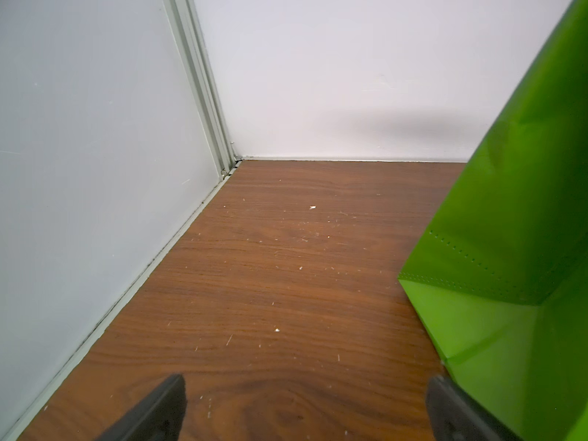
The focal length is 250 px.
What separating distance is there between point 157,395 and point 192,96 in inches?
17.80

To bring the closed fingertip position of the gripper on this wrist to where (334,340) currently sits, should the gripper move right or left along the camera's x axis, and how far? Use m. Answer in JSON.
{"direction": "right", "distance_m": 0.030}

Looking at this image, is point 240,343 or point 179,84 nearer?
point 240,343

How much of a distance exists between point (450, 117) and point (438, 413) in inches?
17.17

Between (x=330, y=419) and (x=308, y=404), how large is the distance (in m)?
0.017

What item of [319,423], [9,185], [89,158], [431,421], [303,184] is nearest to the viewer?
[431,421]

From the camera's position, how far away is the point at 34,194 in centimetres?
24.2

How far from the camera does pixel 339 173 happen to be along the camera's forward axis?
40.8cm

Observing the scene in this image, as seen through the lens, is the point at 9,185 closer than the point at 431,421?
No

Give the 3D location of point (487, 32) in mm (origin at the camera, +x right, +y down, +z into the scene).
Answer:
(260, -235, 339)

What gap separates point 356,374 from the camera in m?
0.174

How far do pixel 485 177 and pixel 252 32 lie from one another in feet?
1.404

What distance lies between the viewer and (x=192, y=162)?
0.436 metres

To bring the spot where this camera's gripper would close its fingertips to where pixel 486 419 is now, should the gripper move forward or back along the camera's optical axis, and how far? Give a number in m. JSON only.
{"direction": "back", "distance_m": 0.027}

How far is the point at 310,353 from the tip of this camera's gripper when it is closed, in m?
0.108

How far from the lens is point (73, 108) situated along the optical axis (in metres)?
0.275

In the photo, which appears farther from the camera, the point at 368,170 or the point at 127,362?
the point at 368,170

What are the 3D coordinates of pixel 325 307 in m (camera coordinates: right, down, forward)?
(0.029, 0.075, 0.220)

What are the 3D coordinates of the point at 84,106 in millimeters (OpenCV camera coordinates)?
(-226, -115, 285)

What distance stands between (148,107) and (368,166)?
0.337 meters

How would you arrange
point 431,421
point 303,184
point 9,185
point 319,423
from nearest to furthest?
1. point 431,421
2. point 319,423
3. point 9,185
4. point 303,184

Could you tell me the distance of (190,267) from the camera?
0.924ft

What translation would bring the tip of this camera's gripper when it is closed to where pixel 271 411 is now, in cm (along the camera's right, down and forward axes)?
(-1.9, 6.6, 7.1)

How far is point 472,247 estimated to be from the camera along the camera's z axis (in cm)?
15.4

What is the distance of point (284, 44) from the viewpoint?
0.413 metres

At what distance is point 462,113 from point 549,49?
371 millimetres

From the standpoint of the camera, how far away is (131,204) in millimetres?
334
